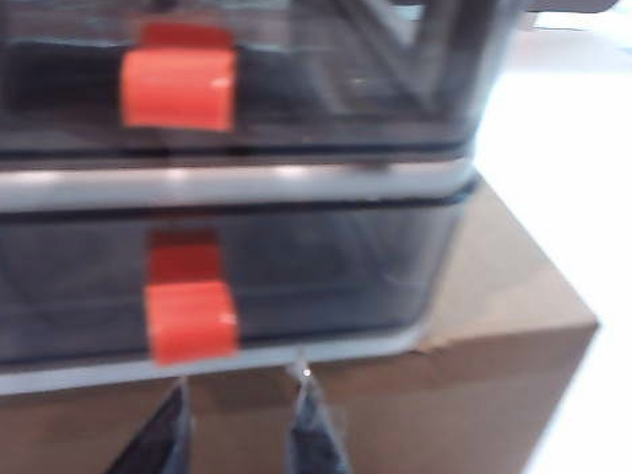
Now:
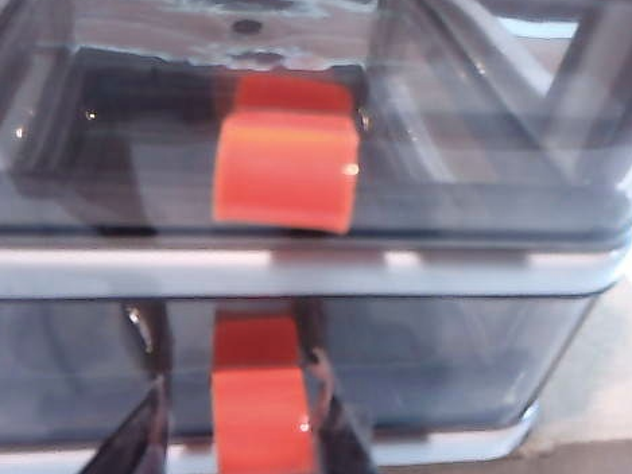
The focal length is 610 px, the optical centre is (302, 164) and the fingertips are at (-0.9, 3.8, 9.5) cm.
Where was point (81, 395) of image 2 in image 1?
[40, 317]
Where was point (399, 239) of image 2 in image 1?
[284, 154]
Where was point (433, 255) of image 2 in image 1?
[313, 166]
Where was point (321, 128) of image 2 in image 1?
[204, 54]
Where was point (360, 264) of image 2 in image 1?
[252, 175]
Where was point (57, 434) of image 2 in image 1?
[23, 353]
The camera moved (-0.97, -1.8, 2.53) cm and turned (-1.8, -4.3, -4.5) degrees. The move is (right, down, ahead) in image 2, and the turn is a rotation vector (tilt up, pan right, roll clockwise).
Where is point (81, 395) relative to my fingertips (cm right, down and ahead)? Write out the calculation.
In image 1: (40, 317)
Lens distortion: small
With the camera's turn undone = (40, 317) rotated by (1.8, 4.3, 4.5) degrees = (84, 274)
Parallax in y = 274 - 395 = -121 px
Pixels from centre = 274 - 164 = 110 px
Depth = (focal length × move down - pixels from centre × move ahead) / parallax = (610 × (-1.8) - 110 × 2.53) / (-121) = (-1098 - 278.3) / (-121) = -1376.3 / (-121) = 11.4 cm
Right of the camera = (x - centre x) × depth / focal length = (81 - 302) × 11.4 / 610 = -4.1 cm
Down from the camera = (y - centre y) × depth / focal length = (395 - 164) × 11.4 / 610 = 4.3 cm
From the fingertips = (right, down, depth) - fingertips = (-4.1, 4.3, 11.4) - (-0.9, 3.8, 9.5) = (-3.2, 0.5, 1.9) cm
Would closing now pinch that exact spot? maybe
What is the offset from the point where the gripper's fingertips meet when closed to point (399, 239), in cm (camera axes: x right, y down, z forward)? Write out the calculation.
In image 1: (284, 154)
Lens distortion: small
With the camera's turn undone = (284, 154) rotated by (1.8, 4.3, 4.5) degrees = (331, 135)
Parallax in y = 135 - 239 = -104 px
Pixels from centre = 135 - 164 = -29 px
Depth = (focal length × move down - pixels from centre × move ahead) / parallax = (610 × (-1.8) - (-29) × 2.53) / (-104) = (-1098 - (-73.37)) / (-104) = -1024.63 / (-104) = 9.9 cm
Right of the camera = (x - centre x) × depth / focal length = (399 - 302) × 9.9 / 610 = 1.6 cm
Down from the camera = (y - centre y) × depth / focal length = (239 - 164) × 9.9 / 610 = 1.2 cm
From the fingertips = (right, down, depth) - fingertips = (1.6, 1.2, 9.9) - (-0.9, 3.8, 9.5) = (2.5, -2.6, 0.4) cm
Would closing now pinch that exact spot? no
